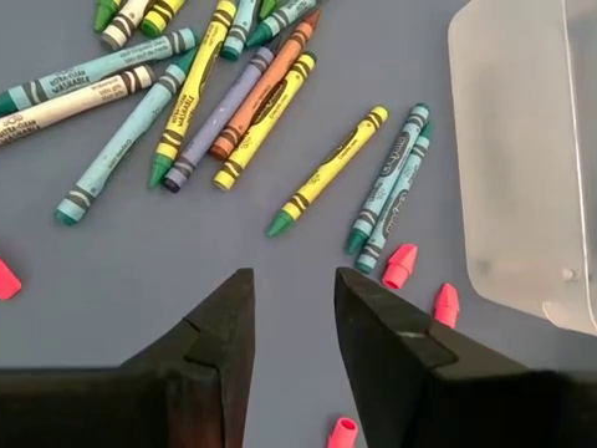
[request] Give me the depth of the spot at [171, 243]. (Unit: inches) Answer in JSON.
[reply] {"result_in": 6.8}
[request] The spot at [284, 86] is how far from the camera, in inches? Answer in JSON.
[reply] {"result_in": 7.5}
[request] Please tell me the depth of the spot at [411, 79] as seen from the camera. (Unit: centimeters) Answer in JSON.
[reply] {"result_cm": 22.9}
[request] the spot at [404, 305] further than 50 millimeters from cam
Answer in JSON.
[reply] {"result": true}
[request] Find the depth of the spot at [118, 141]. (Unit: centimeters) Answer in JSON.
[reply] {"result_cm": 15.7}
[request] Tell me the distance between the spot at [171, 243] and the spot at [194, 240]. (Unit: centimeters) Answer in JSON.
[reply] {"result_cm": 1.0}
